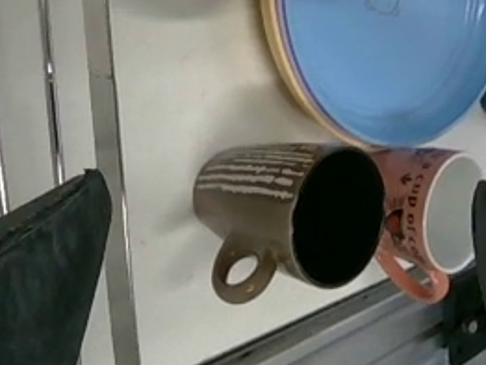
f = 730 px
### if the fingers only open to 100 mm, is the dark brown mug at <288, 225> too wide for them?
No

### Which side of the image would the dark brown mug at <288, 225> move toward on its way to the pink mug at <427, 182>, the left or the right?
Right

